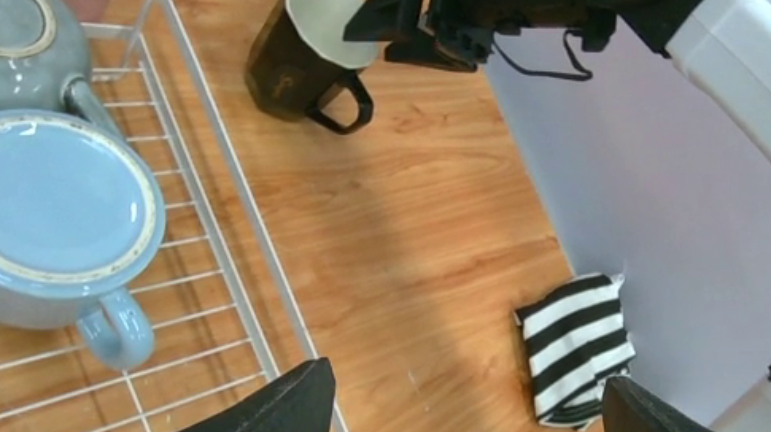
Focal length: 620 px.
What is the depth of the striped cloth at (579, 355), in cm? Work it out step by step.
Real span: about 16.1 cm
Endpoints: (566, 283), (592, 422)
Span in the image = sqrt((592 - 566)^2 + (422 - 283)^2) = 141 px
Depth = focal length * real span / span in the image = 620 * 16.1 / 141 = 70.8 cm
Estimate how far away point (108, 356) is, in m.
0.350
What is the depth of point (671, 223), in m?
0.747
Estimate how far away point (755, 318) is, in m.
0.712
